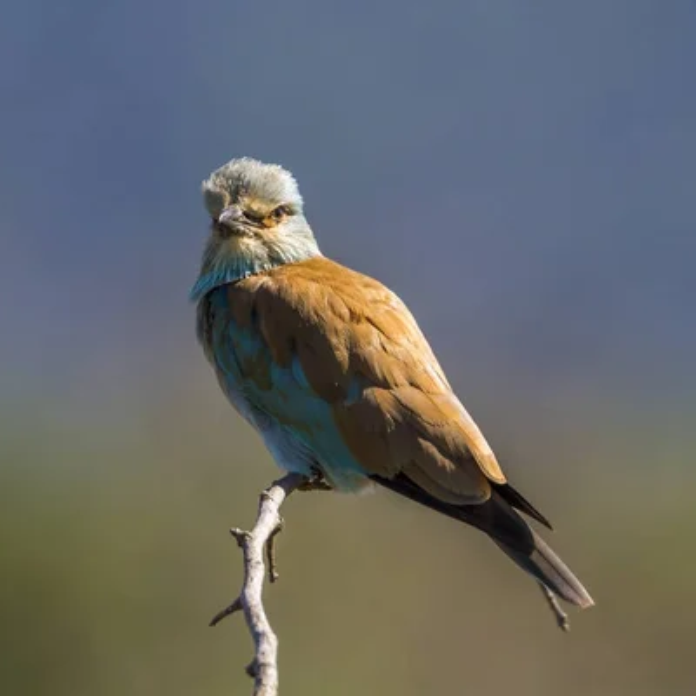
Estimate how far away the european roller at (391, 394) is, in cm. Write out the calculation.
Endpoints: (213, 172), (557, 611)
Real span ~ 26.4 cm
Apparent span = sqrt((557 - 213)**2 + (611 - 172)**2) = 558 px
Focal length ~ 15930 px
Depth = focal length * real span / apparent span = 15930 * 26.4 / 558 = 753.7 cm
